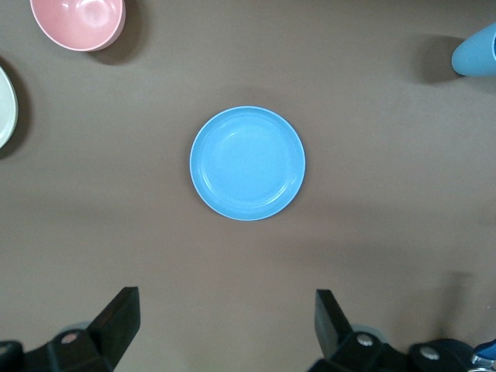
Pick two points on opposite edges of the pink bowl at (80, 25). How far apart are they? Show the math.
True size ≈ 12.5 cm
Edge pixels: (39, 25), (123, 25)
Size in the image = 123 - 39 = 84 px
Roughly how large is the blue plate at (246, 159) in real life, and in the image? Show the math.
True size ≈ 19.9 cm
Edge pixels: (247, 106), (247, 220)
Size in the image = 220 - 106 = 114 px
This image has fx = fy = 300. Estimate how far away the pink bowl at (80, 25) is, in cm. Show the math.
Depth = focal length * true size / size in the image = 300 * 12.5 / 84 = 44.6 cm
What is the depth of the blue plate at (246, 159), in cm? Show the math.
Depth = focal length * true size / size in the image = 300 * 19.9 / 114 = 52.4 cm
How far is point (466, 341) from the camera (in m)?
0.603
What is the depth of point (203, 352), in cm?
61.6
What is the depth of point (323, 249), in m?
0.567
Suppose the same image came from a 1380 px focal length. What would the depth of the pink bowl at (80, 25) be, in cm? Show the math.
Depth = focal length * true size / size in the image = 1380 * 12.5 / 84 = 205.4 cm
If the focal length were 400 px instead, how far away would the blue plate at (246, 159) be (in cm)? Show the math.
Depth = focal length * true size / size in the image = 400 * 19.9 / 114 = 69.8 cm
